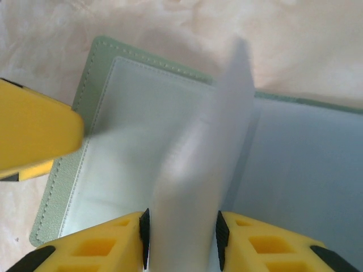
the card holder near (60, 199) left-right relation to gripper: Left.
